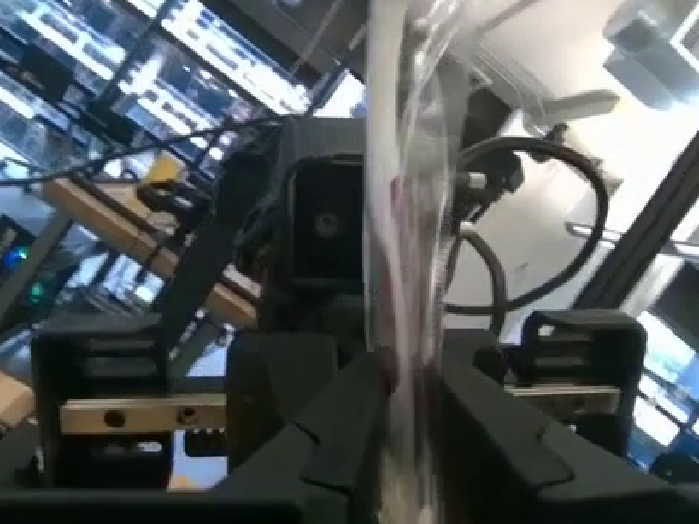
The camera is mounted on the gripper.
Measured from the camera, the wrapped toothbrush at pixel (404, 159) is ten centimetres away.
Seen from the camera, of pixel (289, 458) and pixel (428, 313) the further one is pixel (428, 313).
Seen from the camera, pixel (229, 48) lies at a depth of four hundred twenty-five centimetres.
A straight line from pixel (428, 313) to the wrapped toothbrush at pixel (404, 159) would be three centimetres long.
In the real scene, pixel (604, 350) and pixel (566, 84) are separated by four hundred fifty centimetres, point to point.
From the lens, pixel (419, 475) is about nine centimetres away.
